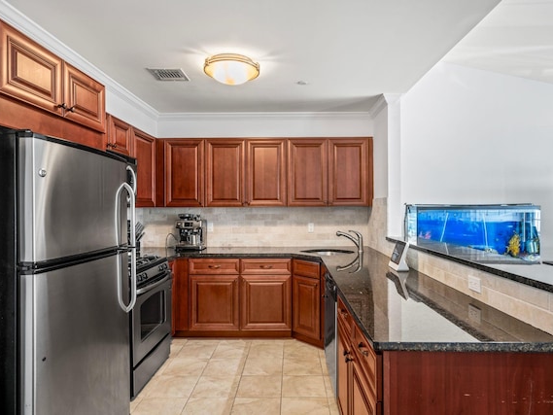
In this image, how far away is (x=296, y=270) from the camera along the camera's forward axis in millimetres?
3663

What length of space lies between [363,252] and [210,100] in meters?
2.19

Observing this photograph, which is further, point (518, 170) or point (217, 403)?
point (518, 170)

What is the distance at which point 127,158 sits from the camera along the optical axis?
8.86ft

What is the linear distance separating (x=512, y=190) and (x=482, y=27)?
1.66m

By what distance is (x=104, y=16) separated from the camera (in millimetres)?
2031

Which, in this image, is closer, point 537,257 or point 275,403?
point 275,403

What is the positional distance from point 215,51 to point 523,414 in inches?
98.9

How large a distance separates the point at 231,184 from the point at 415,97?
210 cm

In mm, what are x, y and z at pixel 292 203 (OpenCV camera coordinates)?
(173, -42, 3967)

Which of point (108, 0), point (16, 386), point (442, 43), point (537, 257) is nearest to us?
point (16, 386)

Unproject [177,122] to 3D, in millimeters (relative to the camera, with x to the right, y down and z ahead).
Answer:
(-1117, -956, 4149)

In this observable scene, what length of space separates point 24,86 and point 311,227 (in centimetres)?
300

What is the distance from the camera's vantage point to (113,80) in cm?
307

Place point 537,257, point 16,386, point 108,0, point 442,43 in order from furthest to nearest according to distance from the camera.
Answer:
point 537,257
point 442,43
point 108,0
point 16,386

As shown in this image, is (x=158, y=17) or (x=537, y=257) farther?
(x=537, y=257)

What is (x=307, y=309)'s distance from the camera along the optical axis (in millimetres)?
3545

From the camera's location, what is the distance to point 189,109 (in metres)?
3.94

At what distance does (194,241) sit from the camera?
4102mm

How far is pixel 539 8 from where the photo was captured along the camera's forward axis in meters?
2.33

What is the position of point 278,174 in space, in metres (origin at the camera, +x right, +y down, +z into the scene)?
(0.02, -0.36, 3.96)

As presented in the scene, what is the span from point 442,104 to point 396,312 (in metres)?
2.77

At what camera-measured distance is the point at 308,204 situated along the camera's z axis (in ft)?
13.0
